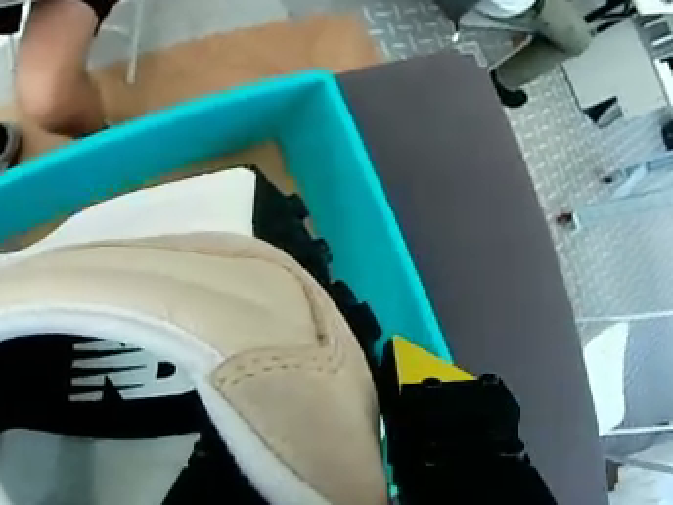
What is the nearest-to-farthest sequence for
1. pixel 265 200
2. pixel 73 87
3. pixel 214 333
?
pixel 214 333
pixel 265 200
pixel 73 87

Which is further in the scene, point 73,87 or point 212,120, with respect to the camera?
point 73,87

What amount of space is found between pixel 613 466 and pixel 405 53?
7.294 feet

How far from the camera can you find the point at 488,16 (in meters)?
0.923

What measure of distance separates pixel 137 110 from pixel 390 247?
40.15 inches

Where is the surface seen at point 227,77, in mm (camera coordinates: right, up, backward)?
(-333, 513, -1123)

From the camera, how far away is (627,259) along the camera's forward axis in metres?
1.841

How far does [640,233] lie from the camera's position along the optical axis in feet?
6.286

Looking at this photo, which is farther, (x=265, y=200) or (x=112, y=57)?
(x=112, y=57)

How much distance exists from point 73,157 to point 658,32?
2065mm

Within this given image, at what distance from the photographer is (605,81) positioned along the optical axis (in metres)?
1.573

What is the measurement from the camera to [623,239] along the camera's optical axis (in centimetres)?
183.3

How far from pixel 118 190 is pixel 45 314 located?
294 millimetres

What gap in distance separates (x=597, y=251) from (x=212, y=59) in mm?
1868

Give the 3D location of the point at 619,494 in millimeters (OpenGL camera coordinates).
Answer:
(1308, -1251, -1392)

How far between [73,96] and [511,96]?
5.164 ft

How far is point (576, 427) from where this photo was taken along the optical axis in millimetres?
538

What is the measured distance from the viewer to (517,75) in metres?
1.302

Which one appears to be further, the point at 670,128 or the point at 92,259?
the point at 670,128

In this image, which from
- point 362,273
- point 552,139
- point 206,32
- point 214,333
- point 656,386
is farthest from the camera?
point 656,386

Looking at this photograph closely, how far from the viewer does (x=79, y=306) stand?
70 mm

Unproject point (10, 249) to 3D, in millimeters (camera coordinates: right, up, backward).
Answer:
(-291, -11, -285)

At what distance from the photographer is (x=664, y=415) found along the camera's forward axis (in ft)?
6.529
